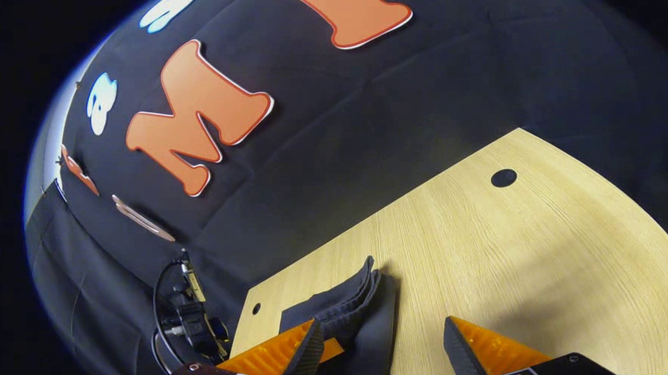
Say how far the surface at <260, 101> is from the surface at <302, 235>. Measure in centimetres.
40.4 centimetres.

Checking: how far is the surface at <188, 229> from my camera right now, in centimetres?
64.0 centimetres.

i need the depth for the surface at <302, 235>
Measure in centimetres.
64.0 centimetres.

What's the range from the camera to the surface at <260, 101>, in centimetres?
41.2 centimetres.

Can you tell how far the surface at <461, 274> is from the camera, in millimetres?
286 millimetres.

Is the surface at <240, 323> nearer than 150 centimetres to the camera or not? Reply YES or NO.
YES.

